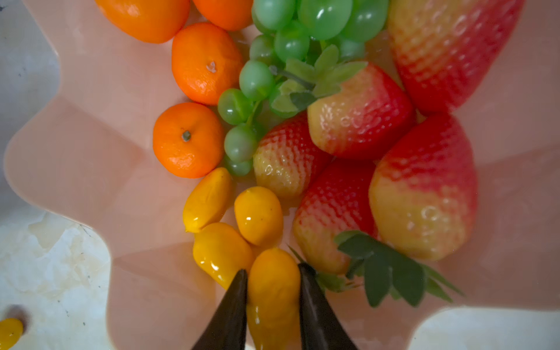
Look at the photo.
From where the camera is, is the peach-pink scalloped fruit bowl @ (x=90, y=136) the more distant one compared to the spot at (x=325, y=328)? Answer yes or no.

Yes.

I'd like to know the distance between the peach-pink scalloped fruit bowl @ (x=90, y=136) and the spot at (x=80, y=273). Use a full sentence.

The direct distance between the peach-pink scalloped fruit bowl @ (x=90, y=136) and the spot at (x=80, y=273) works out to 5.6 inches.

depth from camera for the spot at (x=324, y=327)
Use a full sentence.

The depth at the spot at (x=324, y=327) is 2.5 inches.

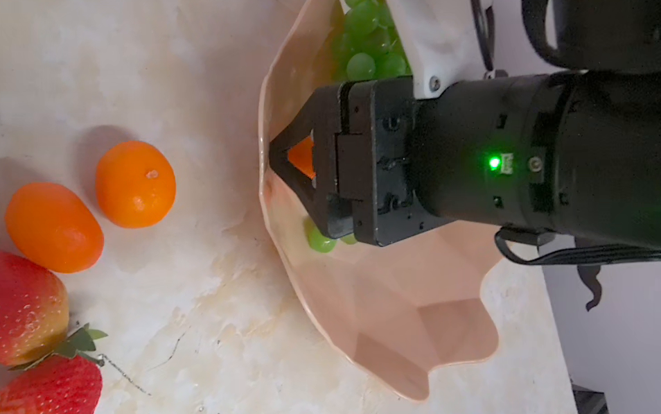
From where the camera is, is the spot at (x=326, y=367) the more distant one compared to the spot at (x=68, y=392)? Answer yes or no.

Yes.

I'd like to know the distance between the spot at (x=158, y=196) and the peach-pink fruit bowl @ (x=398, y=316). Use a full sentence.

The direct distance between the spot at (x=158, y=196) and the peach-pink fruit bowl @ (x=398, y=316) works out to 7.8 inches.

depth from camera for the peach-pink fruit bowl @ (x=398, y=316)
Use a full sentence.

The depth at the peach-pink fruit bowl @ (x=398, y=316) is 13.7 inches.

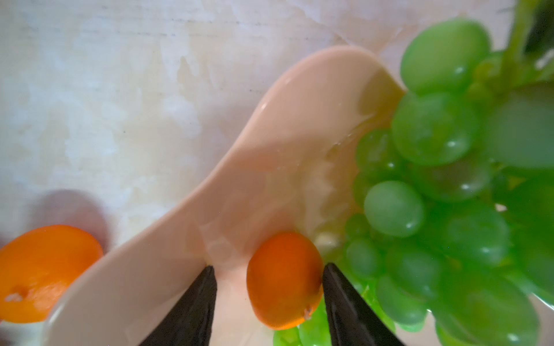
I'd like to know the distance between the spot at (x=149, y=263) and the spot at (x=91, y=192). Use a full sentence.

The direct distance between the spot at (x=149, y=263) and the spot at (x=91, y=192) works out to 3.1 inches.

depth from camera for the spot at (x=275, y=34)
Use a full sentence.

The depth at the spot at (x=275, y=34) is 4.6 inches.

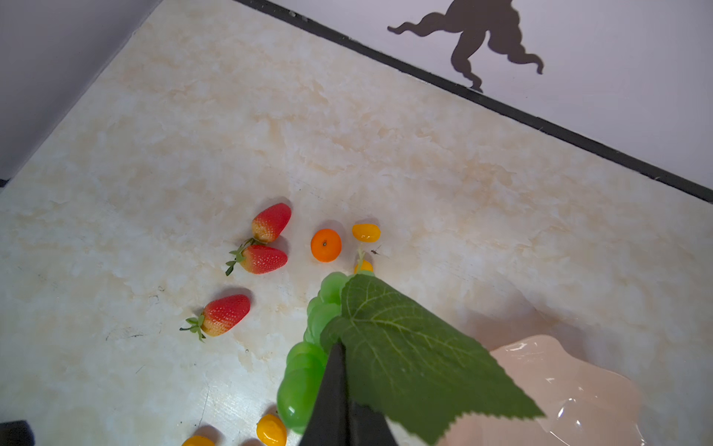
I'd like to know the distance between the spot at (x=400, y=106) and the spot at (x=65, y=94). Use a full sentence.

The direct distance between the spot at (x=400, y=106) and the spot at (x=65, y=94) works out to 22.2 inches.

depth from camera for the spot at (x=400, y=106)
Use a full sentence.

The depth at the spot at (x=400, y=106) is 16.8 inches.

